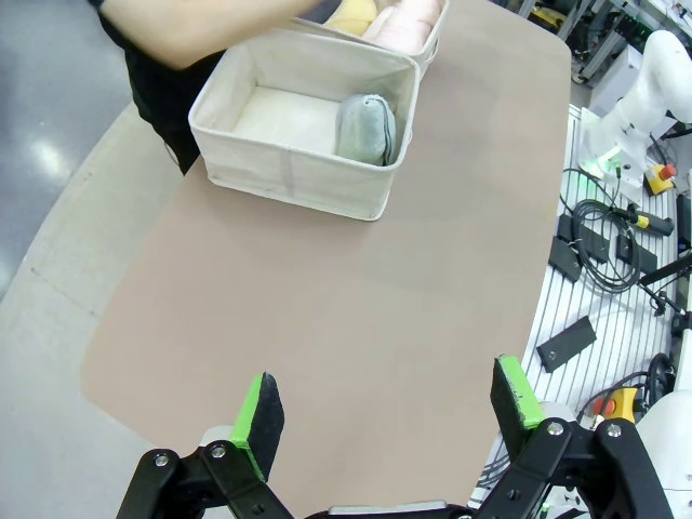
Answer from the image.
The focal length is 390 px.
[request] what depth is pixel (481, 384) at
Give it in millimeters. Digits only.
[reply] 528
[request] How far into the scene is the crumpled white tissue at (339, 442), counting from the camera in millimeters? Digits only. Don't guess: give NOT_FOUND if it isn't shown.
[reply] NOT_FOUND
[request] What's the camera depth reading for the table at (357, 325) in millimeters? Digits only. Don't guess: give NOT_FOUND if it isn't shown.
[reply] 537
